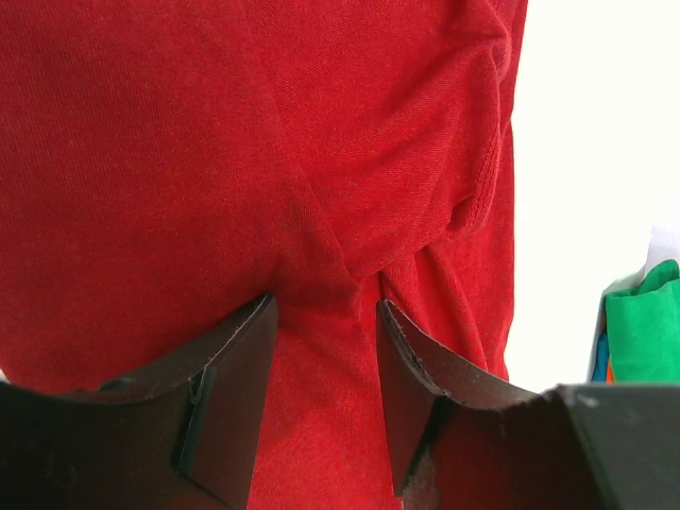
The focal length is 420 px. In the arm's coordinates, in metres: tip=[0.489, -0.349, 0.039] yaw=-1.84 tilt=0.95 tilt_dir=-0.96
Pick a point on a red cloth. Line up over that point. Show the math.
Red cloth: at (320, 244)
Where the gripper would land: (319, 301)
Gap right in the picture ≈ -0.005 m
Gap up in the picture ≈ 0.022 m
Picture right, in the arm's axes = (cos(yaw), sin(yaw)) = (cos(-1.84), sin(-1.84)) = (-0.266, -0.964)
Picture up, in the arm's axes = (-sin(yaw), cos(yaw)) = (0.964, -0.266)
Move = gap right · picture right + gap up · picture up = -0.005 · (-0.266, -0.964) + 0.022 · (0.964, -0.266) = (0.023, -0.001) m
New position = tip + move = (0.489, -0.349) + (0.023, -0.001) = (0.512, -0.350) m
Length of the move = √(0.023² + (-0.001)²) = 0.023 m
Lined up before moving (within 0.02 m)? 0.023 ≥ 0.02, so no
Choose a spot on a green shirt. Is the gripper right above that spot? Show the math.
Green shirt: at (647, 330)
Where the gripper would land: (319, 301)
Gap right in the picture ≈ 0.394 m
Gap up in the picture ≈ -0.107 m
Picture right, in the arm's axes = (cos(yaw), sin(yaw)) = (cos(-1.84), sin(-1.84)) = (-0.266, -0.964)
Picture up, in the arm's axes = (-sin(yaw), cos(yaw)) = (0.964, -0.266)
Move = gap right · picture right + gap up · picture up = 0.394 · (-0.266, -0.964) + (-0.107) · (0.964, -0.266) = (-0.208, -0.351) m
New position = tip + move = (0.489, -0.349) + (-0.208, -0.351) = (0.281, -0.700) m
Length of the move = √((-0.208)² + (-0.351)²) = 0.408 m
Lined up (within 0.02 m)? 0.408 ≥ 0.02, so no
